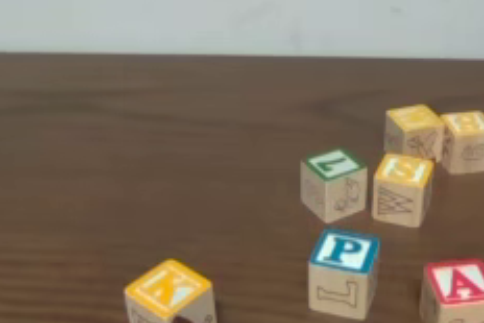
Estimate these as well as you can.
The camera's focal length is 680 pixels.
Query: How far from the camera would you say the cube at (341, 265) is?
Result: 327 mm
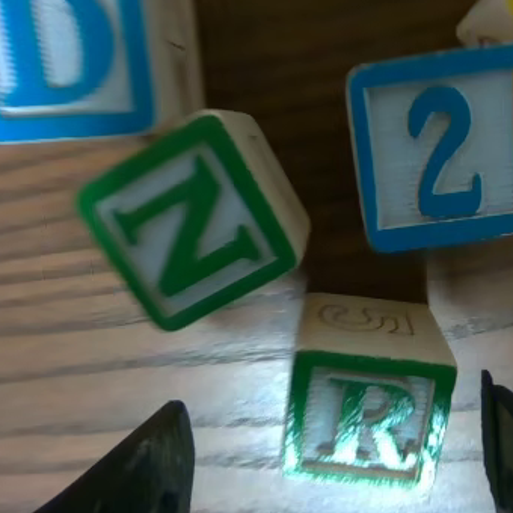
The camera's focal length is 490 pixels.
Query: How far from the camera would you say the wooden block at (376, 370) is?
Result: 88 mm
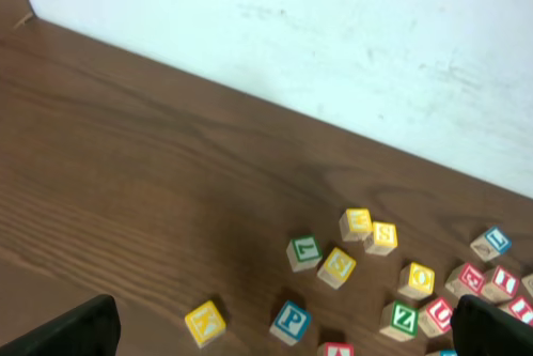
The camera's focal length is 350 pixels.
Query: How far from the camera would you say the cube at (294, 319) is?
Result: 356 mm
